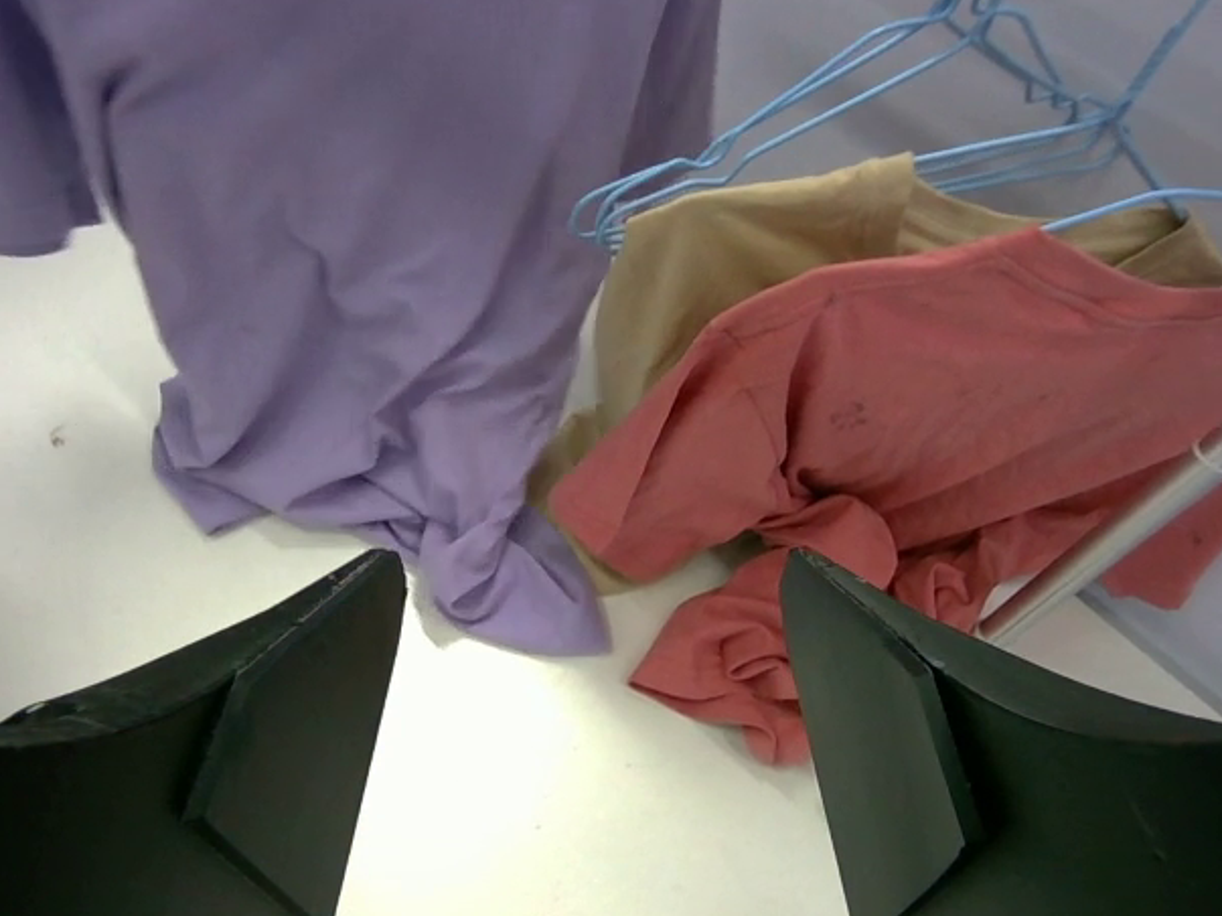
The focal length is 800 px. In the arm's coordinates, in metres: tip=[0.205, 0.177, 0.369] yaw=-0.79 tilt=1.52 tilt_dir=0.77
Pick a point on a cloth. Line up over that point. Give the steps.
Cloth: at (927, 418)
Spot straight below the gripper: (435, 899)
Gap right in the picture: about 0.242 m
Gap up in the picture: about 0.230 m
Picture right, in the arm's axes = (cos(yaw), sin(yaw)) = (cos(-0.79), sin(-0.79)) = (0.704, -0.710)
Picture up, in the arm's axes = (-sin(yaw), cos(yaw)) = (0.710, 0.704)
Move = gap right * picture right + gap up * picture up = 0.242 * (0.704, -0.710) + 0.230 * (0.710, 0.704) = (0.334, -0.010) m
Goal = tip + move = (0.205, 0.177) + (0.334, -0.010) = (0.539, 0.167) m
Length of the move = sqrt(0.334^2 + (-0.010)^2) = 0.334 m
Already lined up (within 0.02 m)? 0.334 >= 0.02, so no
